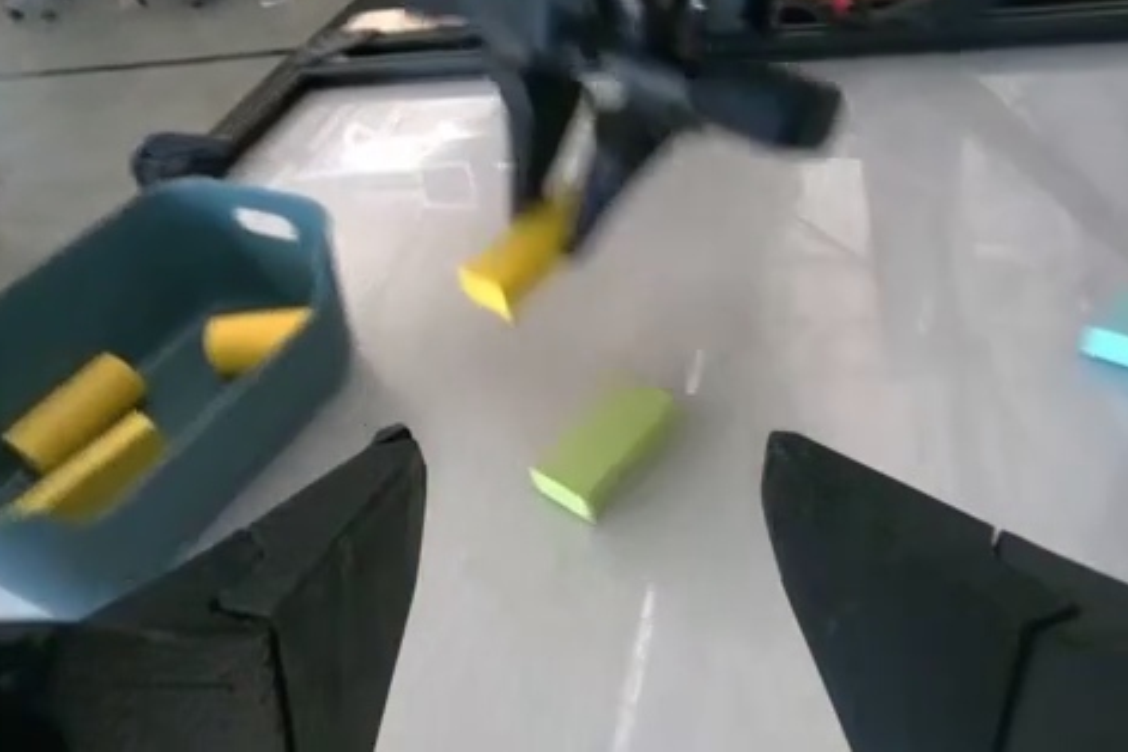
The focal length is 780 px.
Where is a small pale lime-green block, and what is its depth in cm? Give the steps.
Location: (607, 444)
Edges: (558, 502), (650, 389)
Span in the image = sqrt((650 - 558)**2 + (502 - 389)**2) = 146 px
Physical span ~ 6.3 cm
Distance from the camera = focal length * physical span / span in the image = 780 * 6.3 / 146 = 33.7 cm
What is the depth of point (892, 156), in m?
0.444
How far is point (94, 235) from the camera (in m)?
0.404
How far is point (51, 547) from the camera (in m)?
0.278
